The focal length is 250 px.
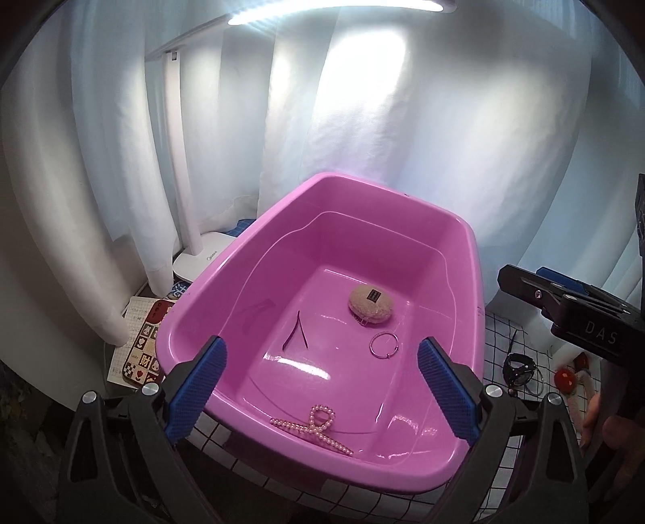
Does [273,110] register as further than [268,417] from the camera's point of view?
Yes

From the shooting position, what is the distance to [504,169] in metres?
0.239

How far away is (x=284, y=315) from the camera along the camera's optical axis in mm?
388

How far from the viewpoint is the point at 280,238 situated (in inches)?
11.95

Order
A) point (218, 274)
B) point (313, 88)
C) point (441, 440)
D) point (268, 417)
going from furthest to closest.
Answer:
point (313, 88) → point (268, 417) → point (218, 274) → point (441, 440)

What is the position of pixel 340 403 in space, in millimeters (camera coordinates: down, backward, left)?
(183, -305, -23)

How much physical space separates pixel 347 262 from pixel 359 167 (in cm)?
17.7

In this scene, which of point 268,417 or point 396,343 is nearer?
point 268,417

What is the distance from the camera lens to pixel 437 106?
11.13 inches

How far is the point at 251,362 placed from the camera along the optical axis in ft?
1.056

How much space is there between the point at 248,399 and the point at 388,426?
0.625 feet

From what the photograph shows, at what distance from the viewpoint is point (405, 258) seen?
1.315 ft

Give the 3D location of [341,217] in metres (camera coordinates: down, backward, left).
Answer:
(-0.089, -0.404, -0.030)

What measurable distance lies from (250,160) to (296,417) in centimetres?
47.0

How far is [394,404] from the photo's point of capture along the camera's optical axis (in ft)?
0.971

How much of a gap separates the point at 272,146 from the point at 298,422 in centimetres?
42.5

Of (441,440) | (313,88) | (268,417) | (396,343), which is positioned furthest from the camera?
(396,343)

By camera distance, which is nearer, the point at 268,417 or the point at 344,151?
the point at 268,417

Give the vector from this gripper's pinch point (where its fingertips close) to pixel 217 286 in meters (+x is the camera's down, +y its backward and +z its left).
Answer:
(-0.020, -0.079, 0.096)

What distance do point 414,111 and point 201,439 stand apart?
54.8 centimetres

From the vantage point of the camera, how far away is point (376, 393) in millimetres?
319

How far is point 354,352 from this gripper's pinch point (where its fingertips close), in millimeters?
254

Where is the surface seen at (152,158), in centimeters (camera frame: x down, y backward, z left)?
(-16.0, -26.3, 24.3)

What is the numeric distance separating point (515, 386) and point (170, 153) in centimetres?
72.2

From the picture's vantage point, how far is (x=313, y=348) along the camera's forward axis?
1.179ft

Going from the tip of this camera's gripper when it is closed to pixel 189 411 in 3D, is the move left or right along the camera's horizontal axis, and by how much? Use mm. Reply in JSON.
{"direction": "left", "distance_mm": 48}

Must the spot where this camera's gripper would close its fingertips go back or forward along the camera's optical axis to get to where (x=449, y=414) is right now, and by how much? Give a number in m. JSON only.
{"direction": "back", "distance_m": 0.057}
